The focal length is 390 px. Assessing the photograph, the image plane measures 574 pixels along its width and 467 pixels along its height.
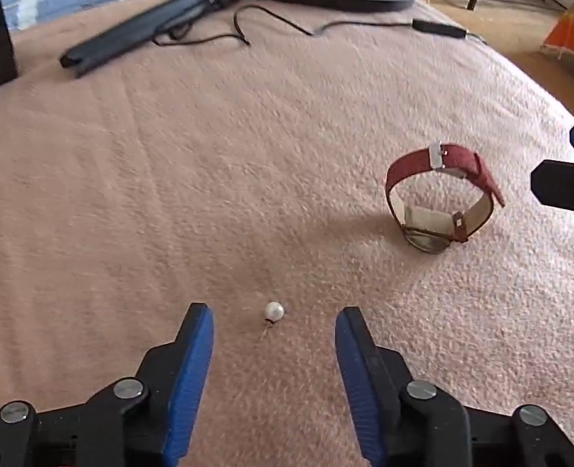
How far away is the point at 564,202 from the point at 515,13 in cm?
210.1

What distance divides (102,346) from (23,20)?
1.530ft

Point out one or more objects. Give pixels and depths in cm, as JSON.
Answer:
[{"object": "red-strapped watch", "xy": [443, 204], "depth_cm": 21.9}, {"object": "small white pearl earring", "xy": [272, 312], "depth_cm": 16.6}]

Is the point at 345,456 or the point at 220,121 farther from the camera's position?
the point at 220,121

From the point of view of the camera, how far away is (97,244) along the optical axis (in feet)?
0.587

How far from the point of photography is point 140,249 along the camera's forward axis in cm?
18.1

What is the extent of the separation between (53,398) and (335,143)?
21.1 centimetres

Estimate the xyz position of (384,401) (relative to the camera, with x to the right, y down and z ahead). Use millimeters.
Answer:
(21, 36, 76)

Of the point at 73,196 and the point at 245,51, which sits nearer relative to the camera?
the point at 73,196

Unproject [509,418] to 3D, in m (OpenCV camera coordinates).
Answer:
(0.053, 0.044, 0.073)

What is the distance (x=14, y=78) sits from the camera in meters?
0.261

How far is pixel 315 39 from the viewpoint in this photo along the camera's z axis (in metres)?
0.325

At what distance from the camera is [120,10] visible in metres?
0.334

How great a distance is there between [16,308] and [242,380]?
114 millimetres

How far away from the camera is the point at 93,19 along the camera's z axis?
0.320 meters

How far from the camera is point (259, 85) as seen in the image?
0.888 feet

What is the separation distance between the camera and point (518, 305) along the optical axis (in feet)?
0.600
